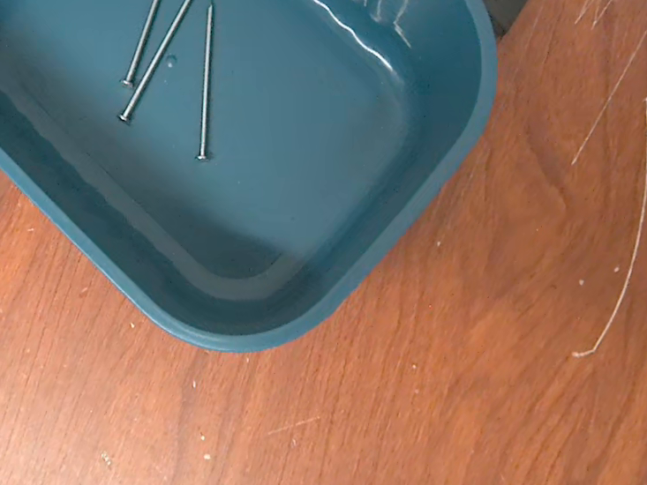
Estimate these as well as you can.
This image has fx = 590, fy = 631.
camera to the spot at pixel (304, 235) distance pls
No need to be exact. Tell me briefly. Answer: 0.27 m or so.
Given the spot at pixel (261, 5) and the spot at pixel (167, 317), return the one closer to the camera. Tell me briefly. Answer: The spot at pixel (167, 317) is closer.
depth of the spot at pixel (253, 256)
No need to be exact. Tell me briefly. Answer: That's 0.27 m.
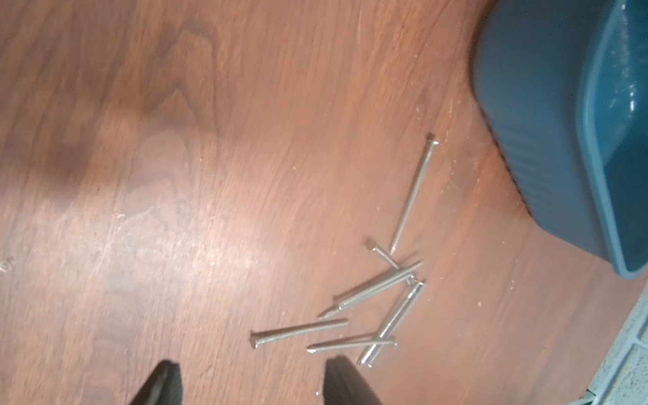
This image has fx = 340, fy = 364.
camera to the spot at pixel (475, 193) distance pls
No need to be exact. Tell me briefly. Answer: 0.28 m or so.
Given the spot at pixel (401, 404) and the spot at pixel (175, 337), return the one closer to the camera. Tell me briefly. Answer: The spot at pixel (175, 337) is closer.
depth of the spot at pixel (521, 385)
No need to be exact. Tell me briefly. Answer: That's 0.49 m.
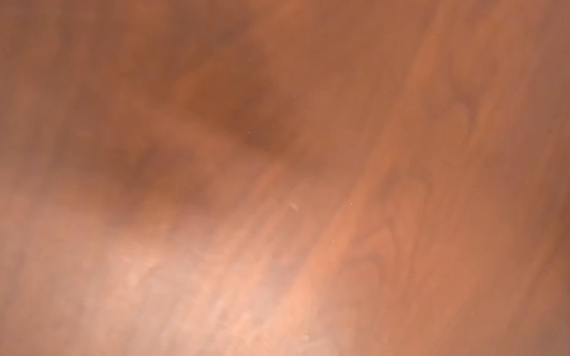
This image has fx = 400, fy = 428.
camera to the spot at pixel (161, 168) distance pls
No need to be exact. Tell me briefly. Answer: 0.13 m or so.
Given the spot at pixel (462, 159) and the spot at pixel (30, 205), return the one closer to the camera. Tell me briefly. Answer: The spot at pixel (30, 205) is closer.
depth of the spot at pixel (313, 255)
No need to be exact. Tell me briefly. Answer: That's 0.16 m.
